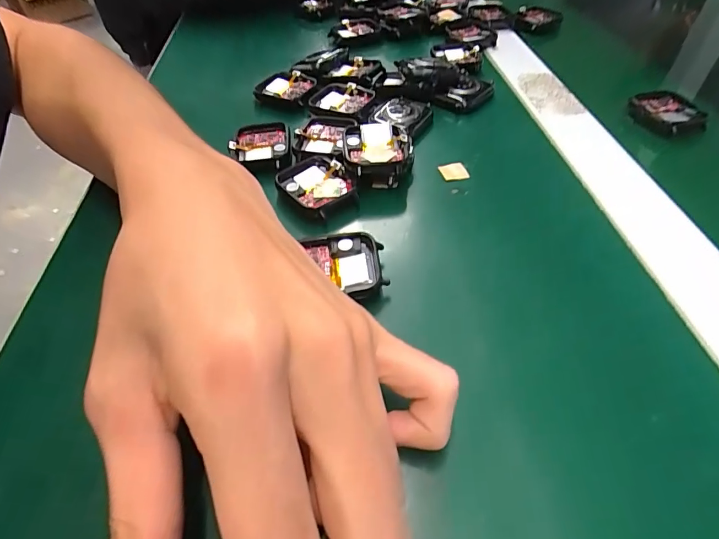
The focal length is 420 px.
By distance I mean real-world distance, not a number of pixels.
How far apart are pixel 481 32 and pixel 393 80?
126 mm

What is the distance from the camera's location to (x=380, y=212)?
0.790ft

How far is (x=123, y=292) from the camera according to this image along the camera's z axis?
0.403 ft

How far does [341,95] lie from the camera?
30.9 cm

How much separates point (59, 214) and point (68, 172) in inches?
7.71

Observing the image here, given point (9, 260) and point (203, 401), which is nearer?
point (203, 401)

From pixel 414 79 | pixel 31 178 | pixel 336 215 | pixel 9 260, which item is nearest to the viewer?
pixel 336 215

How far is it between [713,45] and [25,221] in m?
1.873

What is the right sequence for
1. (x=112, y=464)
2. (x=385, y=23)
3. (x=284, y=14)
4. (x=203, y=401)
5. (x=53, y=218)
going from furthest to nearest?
(x=53, y=218) → (x=284, y=14) → (x=385, y=23) → (x=112, y=464) → (x=203, y=401)

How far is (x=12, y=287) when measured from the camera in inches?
49.07

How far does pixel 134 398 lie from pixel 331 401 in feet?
0.190

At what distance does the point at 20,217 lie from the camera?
4.755ft

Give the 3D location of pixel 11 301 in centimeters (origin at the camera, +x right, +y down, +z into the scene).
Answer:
(-101.7, 9.3, 122.9)

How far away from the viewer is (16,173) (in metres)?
1.582

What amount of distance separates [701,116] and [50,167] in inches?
75.95

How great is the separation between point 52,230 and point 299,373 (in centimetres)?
162.7

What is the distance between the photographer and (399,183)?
24.8cm

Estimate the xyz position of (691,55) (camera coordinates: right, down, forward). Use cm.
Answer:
(52.8, -34.1, 66.7)

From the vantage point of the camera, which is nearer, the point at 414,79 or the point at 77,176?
the point at 414,79

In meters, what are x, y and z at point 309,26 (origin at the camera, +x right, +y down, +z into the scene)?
(-0.052, -0.255, 0.438)

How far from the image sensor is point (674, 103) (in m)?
0.299

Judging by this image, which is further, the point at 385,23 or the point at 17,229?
the point at 17,229

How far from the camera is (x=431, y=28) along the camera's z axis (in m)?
0.387
